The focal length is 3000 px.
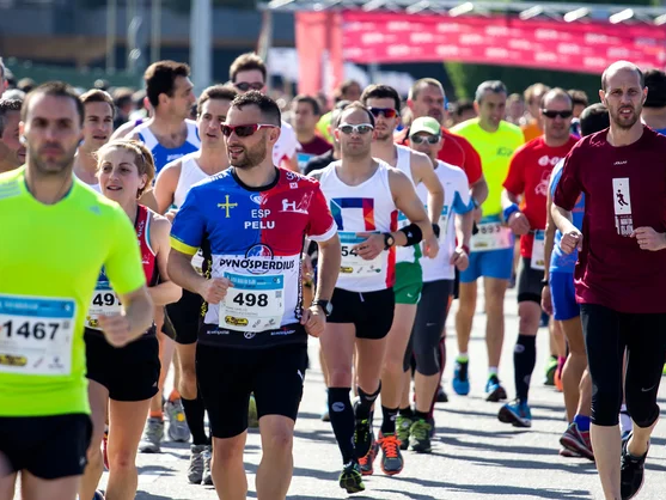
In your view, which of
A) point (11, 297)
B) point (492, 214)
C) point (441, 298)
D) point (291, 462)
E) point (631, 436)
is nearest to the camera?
point (11, 297)

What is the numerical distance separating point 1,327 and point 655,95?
9946mm

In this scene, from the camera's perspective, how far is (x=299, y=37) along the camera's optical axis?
5844cm

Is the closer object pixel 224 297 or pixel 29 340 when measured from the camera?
pixel 29 340

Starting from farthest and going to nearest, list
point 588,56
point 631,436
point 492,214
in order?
1. point 588,56
2. point 492,214
3. point 631,436

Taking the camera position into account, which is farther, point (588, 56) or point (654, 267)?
point (588, 56)

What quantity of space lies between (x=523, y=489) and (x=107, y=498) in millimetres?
4272

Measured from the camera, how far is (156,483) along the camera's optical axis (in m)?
16.7

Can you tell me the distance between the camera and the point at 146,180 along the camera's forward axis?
46.3 feet

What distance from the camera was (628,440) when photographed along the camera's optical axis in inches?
653

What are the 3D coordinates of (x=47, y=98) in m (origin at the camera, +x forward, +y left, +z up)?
(9.81, 0.93, 0.49)

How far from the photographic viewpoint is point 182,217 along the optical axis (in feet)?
43.9

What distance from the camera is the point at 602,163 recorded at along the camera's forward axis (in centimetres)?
1504

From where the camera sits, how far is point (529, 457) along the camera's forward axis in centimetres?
1910

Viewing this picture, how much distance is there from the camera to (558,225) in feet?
51.1

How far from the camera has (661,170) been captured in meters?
14.9

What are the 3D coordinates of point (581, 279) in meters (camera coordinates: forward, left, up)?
(15.28, -1.26, -0.15)

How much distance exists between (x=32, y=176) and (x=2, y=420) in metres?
0.81

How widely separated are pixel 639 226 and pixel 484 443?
5.42 metres

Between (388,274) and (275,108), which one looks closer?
(275,108)

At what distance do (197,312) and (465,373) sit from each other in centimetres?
811

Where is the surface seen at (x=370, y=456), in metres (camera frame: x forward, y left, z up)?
(17.45, -0.22, -1.20)

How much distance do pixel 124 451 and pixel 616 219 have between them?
3209 millimetres
